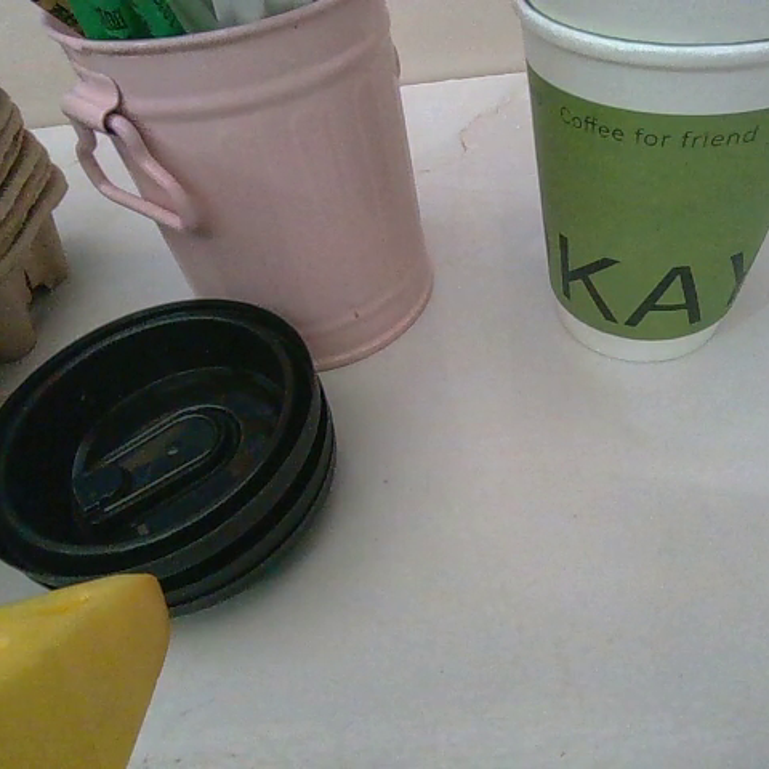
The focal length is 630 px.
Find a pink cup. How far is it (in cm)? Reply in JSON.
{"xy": [258, 135], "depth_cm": 16.2}
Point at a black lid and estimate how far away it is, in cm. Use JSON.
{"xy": [167, 449], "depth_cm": 18.0}
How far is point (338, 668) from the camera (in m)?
0.16
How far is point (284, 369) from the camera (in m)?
0.17
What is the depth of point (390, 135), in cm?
19.4
